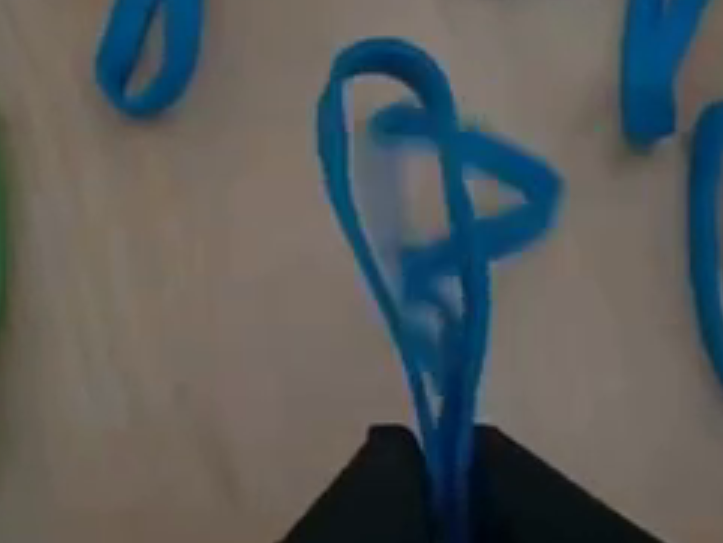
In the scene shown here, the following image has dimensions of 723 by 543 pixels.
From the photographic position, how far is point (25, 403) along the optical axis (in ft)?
0.515

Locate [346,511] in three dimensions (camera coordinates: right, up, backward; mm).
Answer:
(-1, -20, -81)

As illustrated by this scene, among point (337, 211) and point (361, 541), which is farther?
point (337, 211)

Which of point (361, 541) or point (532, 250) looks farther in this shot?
point (532, 250)

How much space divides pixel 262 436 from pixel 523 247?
53 millimetres

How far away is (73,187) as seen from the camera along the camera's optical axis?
0.538ft

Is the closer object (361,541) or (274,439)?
(361,541)

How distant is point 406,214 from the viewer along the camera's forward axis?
0.163 meters

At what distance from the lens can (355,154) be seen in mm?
165

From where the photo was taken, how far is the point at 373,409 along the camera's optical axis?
6.17 inches

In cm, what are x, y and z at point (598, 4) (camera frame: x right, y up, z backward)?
(4.1, 4.7, -17.1)

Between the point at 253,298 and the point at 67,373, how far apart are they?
33mm

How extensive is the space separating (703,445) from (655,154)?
4.9cm

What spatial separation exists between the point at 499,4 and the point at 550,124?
0.023 m

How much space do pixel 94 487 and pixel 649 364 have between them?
0.092 metres

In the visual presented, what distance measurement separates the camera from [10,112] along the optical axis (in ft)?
0.548

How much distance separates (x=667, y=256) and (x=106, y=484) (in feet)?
0.325

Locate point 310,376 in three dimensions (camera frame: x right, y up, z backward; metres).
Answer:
(-0.008, -0.017, -0.158)

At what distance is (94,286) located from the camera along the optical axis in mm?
161

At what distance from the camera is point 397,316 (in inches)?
6.26

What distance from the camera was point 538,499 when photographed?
0.084 m
